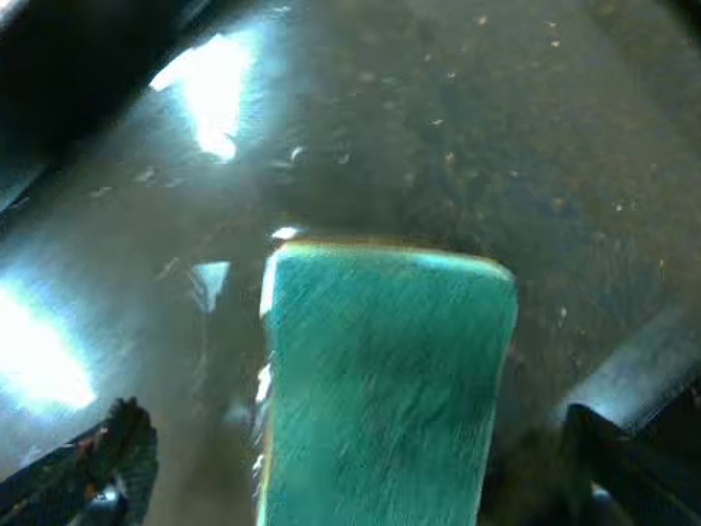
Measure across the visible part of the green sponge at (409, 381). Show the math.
Real span ≈ 5.1 cm
Edge pixels: (269, 378), (497, 383)
Span in pixels = √((497 - 269)² + (383 - 378)²) = 228 px
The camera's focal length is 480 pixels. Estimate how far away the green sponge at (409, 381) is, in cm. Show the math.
Depth = focal length · real span / span in pixels = 480 · 5.1 / 228 = 10.7 cm
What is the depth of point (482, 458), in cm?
10.9
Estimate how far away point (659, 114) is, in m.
0.13
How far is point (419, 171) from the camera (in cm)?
12.9
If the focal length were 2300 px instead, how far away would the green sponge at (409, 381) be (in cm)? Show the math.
Depth = focal length · real span / span in pixels = 2300 · 5.1 / 228 = 51.4 cm
